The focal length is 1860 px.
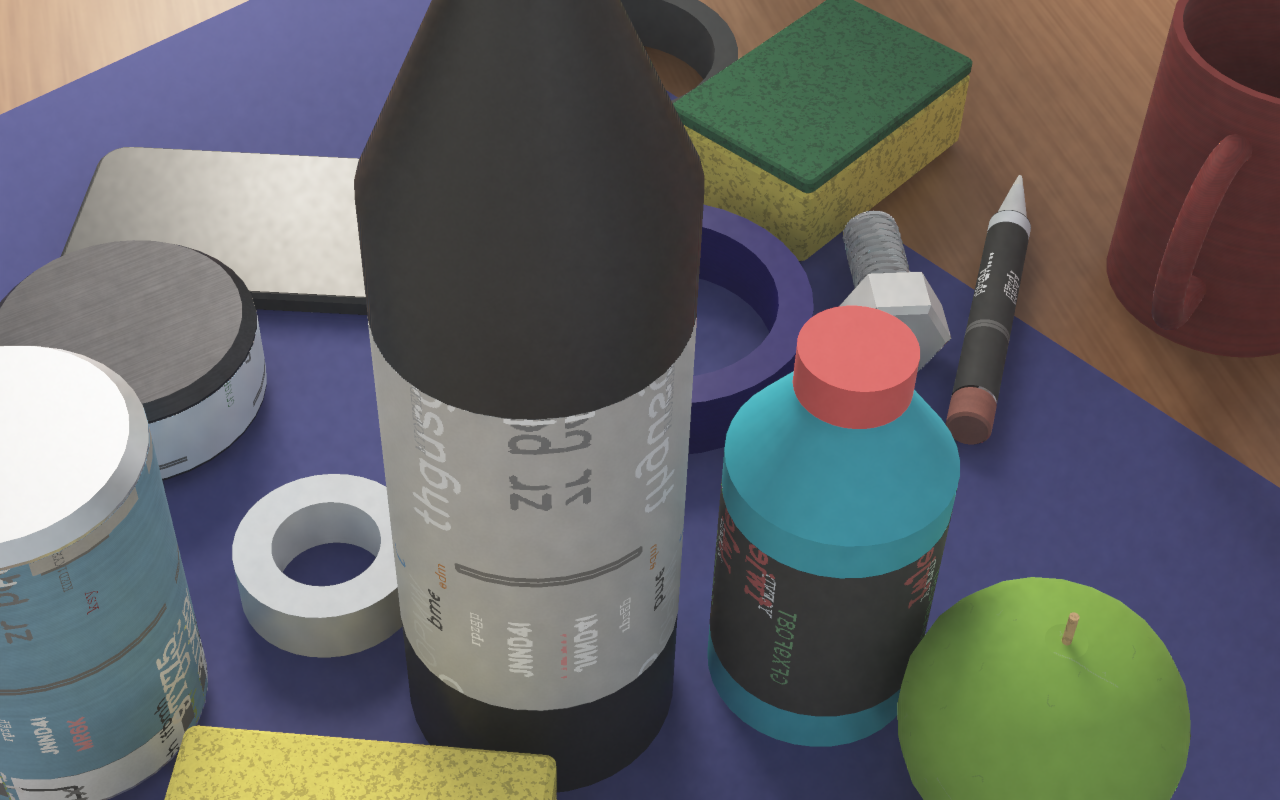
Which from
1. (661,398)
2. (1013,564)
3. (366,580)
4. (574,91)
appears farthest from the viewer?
(1013,564)

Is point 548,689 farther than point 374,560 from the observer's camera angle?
No

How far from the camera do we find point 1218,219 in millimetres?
603

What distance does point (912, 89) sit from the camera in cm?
67.5

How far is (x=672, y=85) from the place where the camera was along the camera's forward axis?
0.740 metres

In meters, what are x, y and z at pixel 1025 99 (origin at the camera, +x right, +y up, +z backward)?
(0.153, 0.119, -0.739)

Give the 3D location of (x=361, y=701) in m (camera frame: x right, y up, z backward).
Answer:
(-0.079, -0.086, -0.532)

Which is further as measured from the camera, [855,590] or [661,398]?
[855,590]

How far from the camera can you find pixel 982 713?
0.461 m

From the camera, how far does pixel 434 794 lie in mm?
466

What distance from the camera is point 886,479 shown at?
0.459m

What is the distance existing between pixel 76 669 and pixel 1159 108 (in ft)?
1.241

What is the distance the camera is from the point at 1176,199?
2.005ft

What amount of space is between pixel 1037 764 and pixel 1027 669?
0.076 ft

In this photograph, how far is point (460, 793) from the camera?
467 mm

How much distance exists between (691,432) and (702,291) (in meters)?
0.078

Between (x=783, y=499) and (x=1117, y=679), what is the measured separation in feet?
0.307

